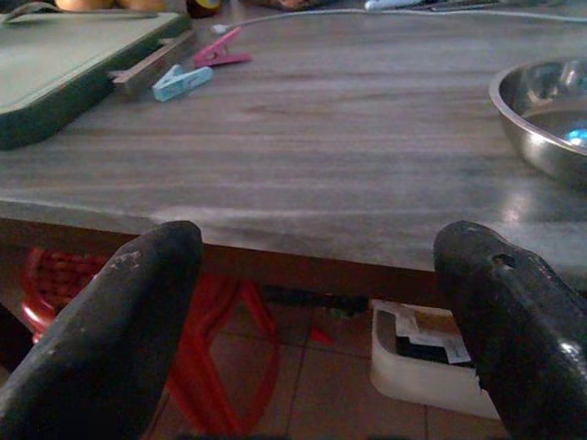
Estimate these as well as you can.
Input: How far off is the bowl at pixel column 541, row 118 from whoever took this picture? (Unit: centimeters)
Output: 22.1 cm
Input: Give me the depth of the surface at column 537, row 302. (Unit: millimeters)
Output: 65 mm
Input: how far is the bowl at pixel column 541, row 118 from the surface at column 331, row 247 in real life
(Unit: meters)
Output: 0.154 m
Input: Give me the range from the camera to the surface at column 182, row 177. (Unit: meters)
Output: 0.207 m
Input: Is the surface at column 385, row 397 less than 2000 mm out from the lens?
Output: yes
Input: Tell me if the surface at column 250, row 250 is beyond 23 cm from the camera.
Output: no
